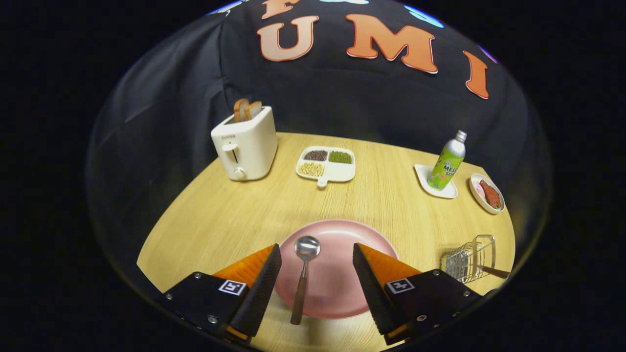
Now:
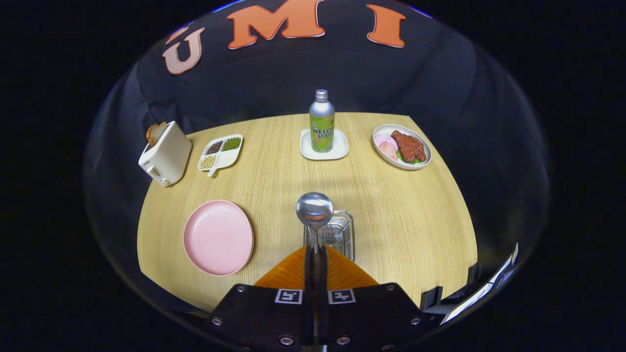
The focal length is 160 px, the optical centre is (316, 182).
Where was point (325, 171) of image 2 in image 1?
[443, 208]
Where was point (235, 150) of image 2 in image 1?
[349, 166]
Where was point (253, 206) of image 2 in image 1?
[383, 235]
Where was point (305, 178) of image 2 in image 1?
[430, 212]
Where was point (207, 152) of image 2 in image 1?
[306, 158]
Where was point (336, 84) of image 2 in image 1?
[438, 125]
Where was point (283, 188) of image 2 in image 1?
[413, 220]
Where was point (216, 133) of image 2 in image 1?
[310, 140]
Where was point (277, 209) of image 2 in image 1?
[410, 240]
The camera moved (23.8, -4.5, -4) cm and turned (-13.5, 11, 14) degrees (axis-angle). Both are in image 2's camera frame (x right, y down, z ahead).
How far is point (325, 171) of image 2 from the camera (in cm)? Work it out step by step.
Match in image 1: (443, 208)
Lens distortion: too large to triangulate
Depth by eye ≈ 40.4 cm
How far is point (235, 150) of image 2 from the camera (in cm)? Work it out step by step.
Match in image 1: (349, 166)
Lens distortion: too large to triangulate
Depth by eye ≈ 44.9 cm
